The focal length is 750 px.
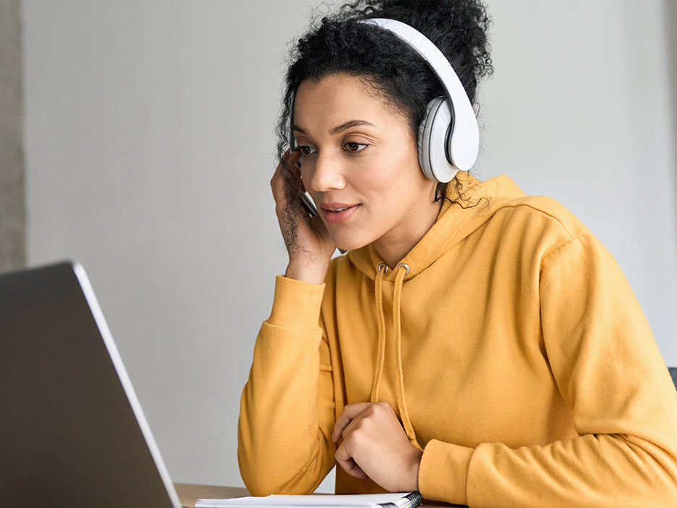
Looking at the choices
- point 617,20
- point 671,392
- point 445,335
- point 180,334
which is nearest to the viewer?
point 671,392

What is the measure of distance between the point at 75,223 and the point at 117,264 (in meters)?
0.28

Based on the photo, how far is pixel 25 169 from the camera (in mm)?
3015

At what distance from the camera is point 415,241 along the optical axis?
125 cm

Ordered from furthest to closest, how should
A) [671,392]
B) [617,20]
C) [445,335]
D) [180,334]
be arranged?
[180,334], [617,20], [445,335], [671,392]

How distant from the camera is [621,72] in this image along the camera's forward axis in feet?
6.13

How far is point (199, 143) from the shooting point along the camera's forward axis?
2.57 metres

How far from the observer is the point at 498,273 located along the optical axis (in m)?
1.11

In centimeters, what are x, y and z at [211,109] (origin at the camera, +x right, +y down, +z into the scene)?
(-43, -49, 255)

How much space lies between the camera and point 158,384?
263cm

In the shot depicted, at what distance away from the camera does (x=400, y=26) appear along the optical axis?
1.14 meters

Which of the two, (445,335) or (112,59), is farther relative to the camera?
(112,59)

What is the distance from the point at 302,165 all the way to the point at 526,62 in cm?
105

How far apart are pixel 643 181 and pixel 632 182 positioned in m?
0.03

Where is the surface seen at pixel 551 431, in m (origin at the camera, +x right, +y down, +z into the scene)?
(0.32, 0.27, 1.12)

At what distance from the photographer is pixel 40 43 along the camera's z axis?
3.01 metres

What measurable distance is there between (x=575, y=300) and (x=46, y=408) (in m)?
0.67

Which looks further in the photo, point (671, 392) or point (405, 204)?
point (405, 204)

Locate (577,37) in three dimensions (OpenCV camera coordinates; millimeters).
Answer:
(620, -561, 1927)

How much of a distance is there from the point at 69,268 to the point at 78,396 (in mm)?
124

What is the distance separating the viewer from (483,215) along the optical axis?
118 cm

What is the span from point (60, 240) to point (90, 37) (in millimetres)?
792
